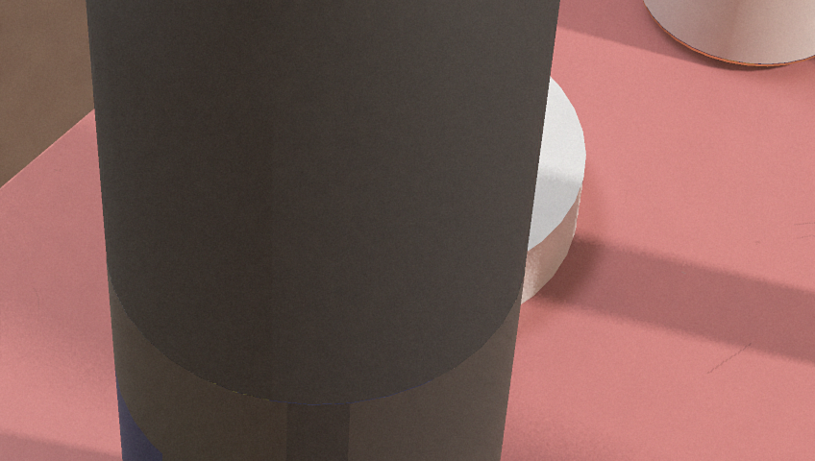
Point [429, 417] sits 44.9 centimetres from the camera.
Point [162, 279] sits 42.3 centimetres from the camera.
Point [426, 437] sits 45.4 centimetres from the camera.
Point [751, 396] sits 63.9 centimetres from the camera.
